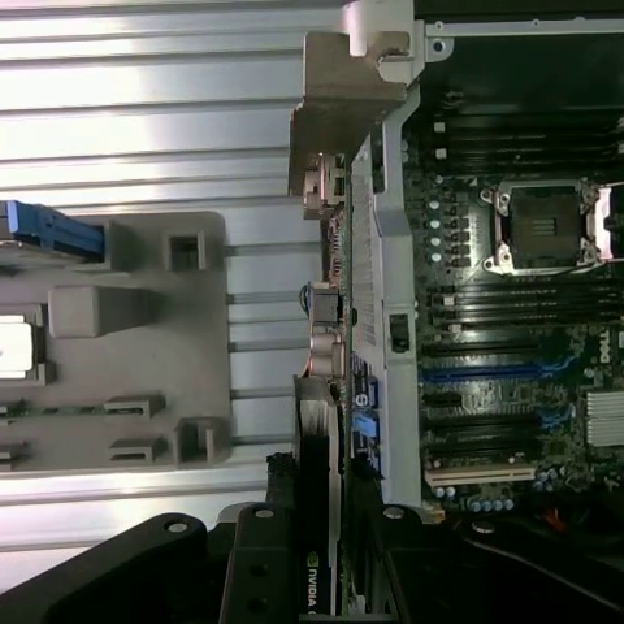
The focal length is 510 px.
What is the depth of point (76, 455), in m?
0.42
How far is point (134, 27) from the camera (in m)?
0.41
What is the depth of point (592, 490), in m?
0.41
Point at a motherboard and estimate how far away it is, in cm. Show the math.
Position in the image: (562, 263)
Endpoints: (558, 116), (558, 490)
Size in pixels = 490 - 116 = 374 px
Physical size ≈ 30.6 cm
Distance from the camera = focal length * physical size / size in pixels = 510 * 30.6 / 374 = 41.7 cm
